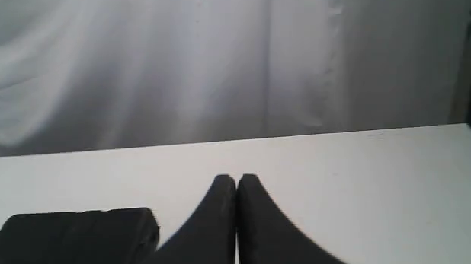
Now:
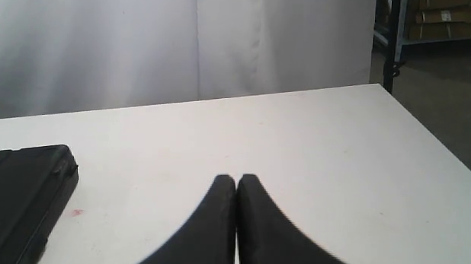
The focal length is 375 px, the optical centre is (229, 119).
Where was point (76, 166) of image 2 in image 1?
[158, 227]
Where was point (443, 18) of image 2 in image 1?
out of view
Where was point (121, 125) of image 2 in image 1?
[195, 170]
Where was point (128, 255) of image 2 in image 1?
out of view
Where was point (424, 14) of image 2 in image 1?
out of view
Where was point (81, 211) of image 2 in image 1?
out of view
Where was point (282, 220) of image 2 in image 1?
on the gripper
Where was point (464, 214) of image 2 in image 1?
out of view
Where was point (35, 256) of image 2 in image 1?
out of view
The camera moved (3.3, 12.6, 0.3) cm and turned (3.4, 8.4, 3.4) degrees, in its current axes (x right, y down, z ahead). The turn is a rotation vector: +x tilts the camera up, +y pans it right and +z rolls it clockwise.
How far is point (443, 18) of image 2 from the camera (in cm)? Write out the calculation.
In image 1: out of view, so can't triangulate
Estimated depth ≈ 274.0 cm
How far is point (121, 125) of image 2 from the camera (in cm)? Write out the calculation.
In image 1: (195, 170)
Lens distortion: small
Without the rotation = (195, 170) rotated by (-3.4, -8.4, -3.4) degrees = (142, 198)
Shift in y = 198 - 125 = 73 px
Pixels from centre = 198 - 119 = 79 px
Depth = (focal length × move down - pixels from centre × move ahead) / shift = (375 × 12.6 - 79 × 0.3) / 73 = (4725 - 23.7) / 73 = 4701.3 / 73 = 64.4 cm
